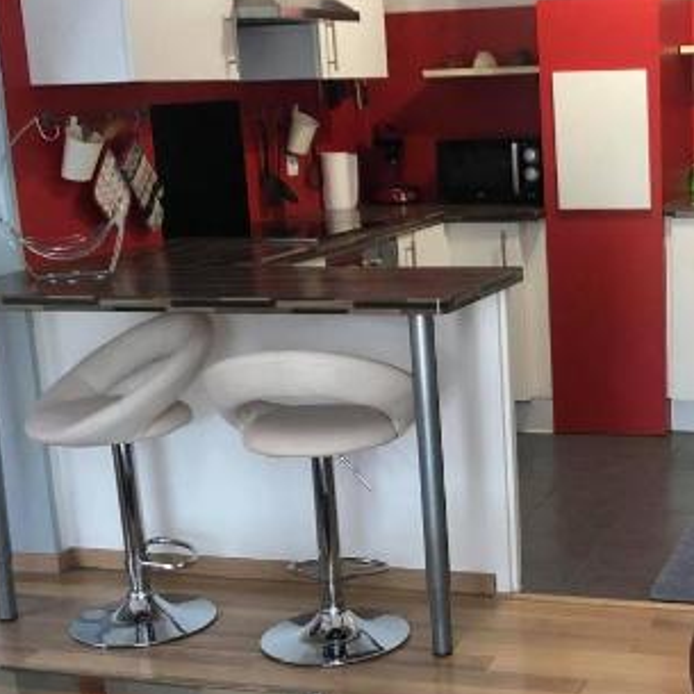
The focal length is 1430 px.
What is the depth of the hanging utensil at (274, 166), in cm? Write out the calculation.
Edges: (263, 113), (280, 207)
True span ≈ 40.0 cm
Apparent span = √((280 − 263)² + (207 − 113)²) = 96 px
Depth = focal length × true span ÷ apparent span = 1430 × 40.0 ÷ 96 = 595.8 cm
